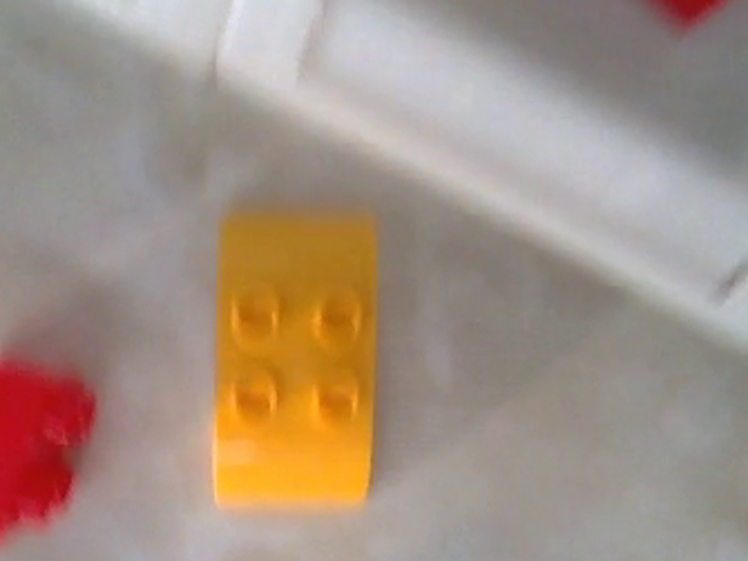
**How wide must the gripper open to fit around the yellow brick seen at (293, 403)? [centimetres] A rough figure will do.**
3 centimetres

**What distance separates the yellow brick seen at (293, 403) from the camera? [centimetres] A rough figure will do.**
17 centimetres

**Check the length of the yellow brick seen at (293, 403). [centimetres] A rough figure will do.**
6 centimetres

